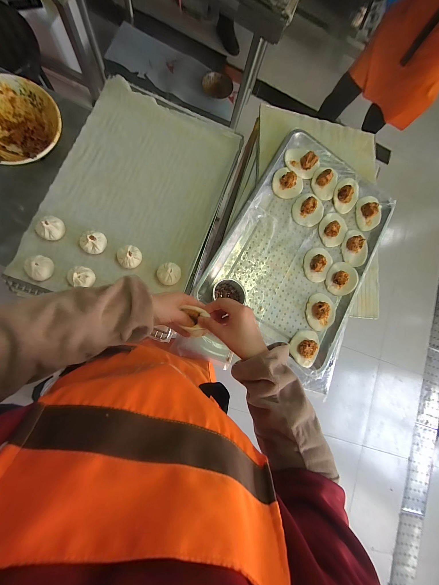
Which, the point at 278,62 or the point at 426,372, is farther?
the point at 426,372

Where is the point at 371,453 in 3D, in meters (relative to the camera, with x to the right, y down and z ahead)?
(0.996, 1.058, 1.439)

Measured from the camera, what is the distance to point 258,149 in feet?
1.974

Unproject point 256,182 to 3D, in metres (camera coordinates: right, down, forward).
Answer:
(0.099, -0.298, 0.593)

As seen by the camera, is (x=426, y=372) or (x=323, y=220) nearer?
(x=323, y=220)

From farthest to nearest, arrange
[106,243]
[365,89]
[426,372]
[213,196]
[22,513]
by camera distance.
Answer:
[426,372] → [365,89] → [213,196] → [106,243] → [22,513]

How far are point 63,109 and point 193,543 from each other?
91.9cm

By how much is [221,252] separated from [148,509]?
46.8cm

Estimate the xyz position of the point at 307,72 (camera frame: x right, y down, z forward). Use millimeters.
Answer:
(596, -1492, 1486)

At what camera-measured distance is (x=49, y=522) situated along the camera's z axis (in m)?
0.131

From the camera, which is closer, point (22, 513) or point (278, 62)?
point (22, 513)

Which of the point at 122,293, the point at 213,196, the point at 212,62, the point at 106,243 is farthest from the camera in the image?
the point at 212,62

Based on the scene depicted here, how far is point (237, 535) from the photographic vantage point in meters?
0.155

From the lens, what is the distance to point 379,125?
1209mm

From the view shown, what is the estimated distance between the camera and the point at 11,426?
16.9 centimetres

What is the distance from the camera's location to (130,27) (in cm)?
112.6

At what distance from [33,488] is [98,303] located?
18.9cm

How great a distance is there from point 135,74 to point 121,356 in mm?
1577

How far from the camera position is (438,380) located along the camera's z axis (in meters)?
1.627

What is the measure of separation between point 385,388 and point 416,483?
1.964 feet

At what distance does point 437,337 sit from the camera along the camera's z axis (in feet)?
5.228

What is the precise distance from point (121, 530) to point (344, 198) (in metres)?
0.747

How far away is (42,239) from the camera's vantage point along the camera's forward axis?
20.16 inches
